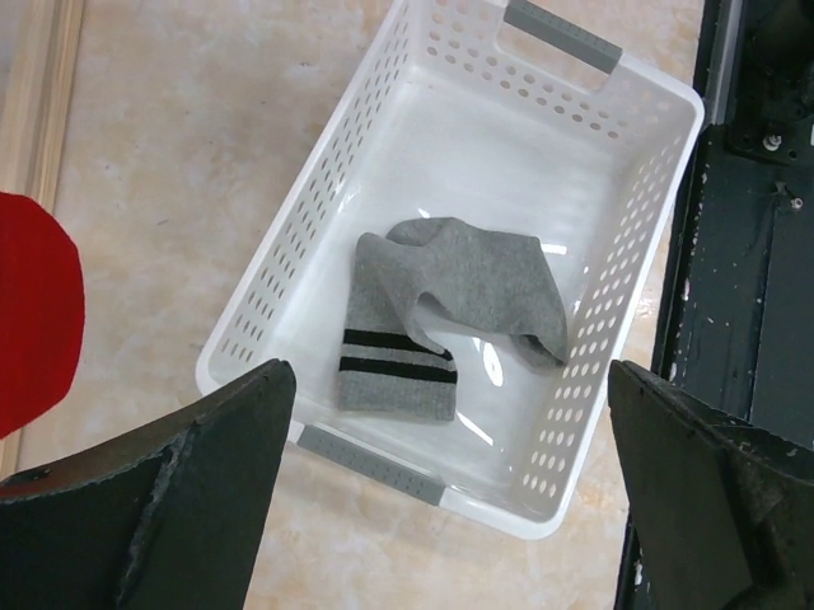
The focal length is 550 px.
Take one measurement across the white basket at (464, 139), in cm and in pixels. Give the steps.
Actual size ≈ 20.5 cm
Edge pixels: (301, 173), (630, 322)
Size in pixels = √((630 - 301)² + (322 - 173)²) = 361 px
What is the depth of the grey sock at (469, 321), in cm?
37.6
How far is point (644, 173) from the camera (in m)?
0.39
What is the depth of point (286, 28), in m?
0.42
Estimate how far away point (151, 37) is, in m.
0.40
